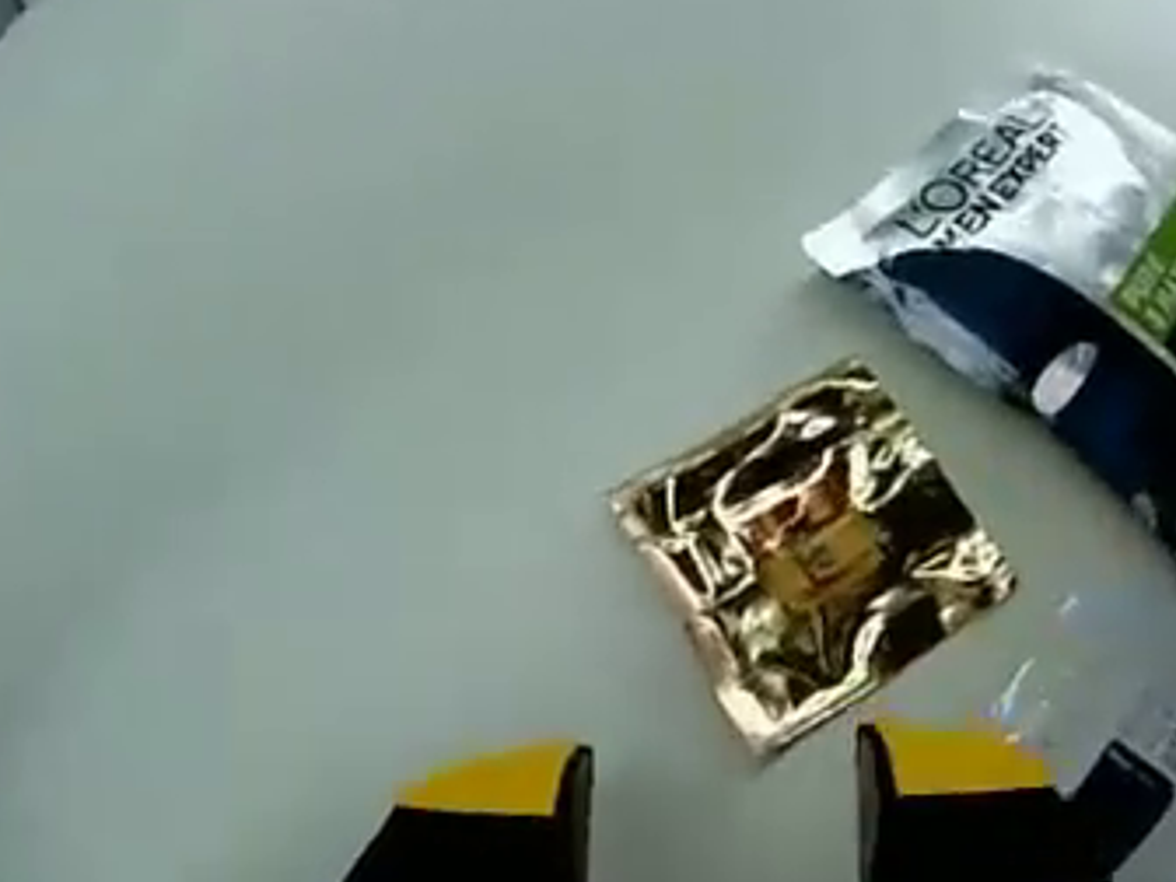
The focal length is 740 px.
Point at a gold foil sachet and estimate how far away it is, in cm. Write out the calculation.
Pixel: (813, 544)
Endpoints: (687, 627), (938, 467)
Apparent size = sqrt((938 - 687)**2 + (627 - 467)**2) = 298 px
Real size ~ 6.3 cm
Distance = focal length * real size / apparent size = 740 * 6.3 / 298 = 15.6 cm
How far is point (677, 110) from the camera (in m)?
0.21
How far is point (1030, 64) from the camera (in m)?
0.20
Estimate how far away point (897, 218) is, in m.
0.18
